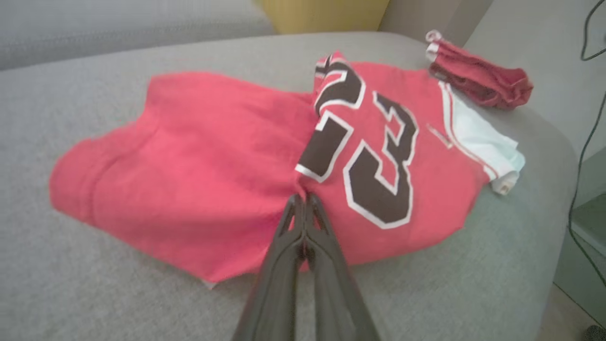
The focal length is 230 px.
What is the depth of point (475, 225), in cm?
21.0
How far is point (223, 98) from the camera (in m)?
0.135
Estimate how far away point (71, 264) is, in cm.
11.5
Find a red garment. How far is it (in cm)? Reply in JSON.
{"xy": [497, 86], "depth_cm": 31.9}
